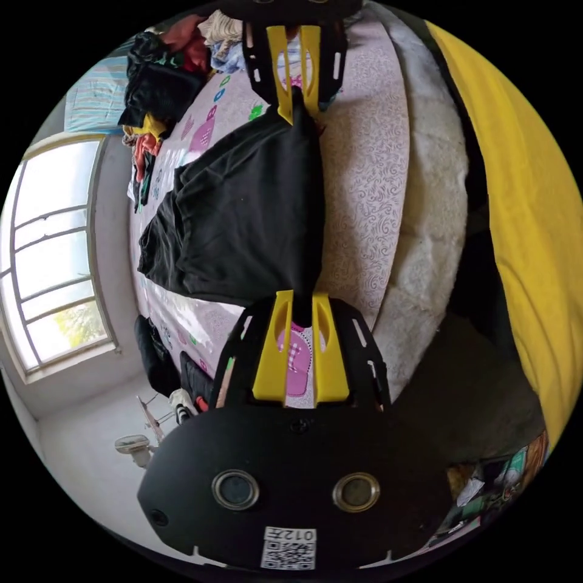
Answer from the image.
- shallower of the point at (272, 192) and the point at (251, 257): point at (272, 192)
- the point at (348, 163) depth value (millimetres): 139
- Euclidean distance the point at (251, 257) to the point at (348, 163) (millimetres): 169
- the point at (375, 297) range from camera (millimetres): 163
- closer to viewer the point at (315, 185) vs the point at (218, 166): point at (315, 185)
- the point at (272, 192) ↔ the point at (375, 297) distance (millimetres): 169
- camera depth of the point at (433, 202) (millimetres): 106
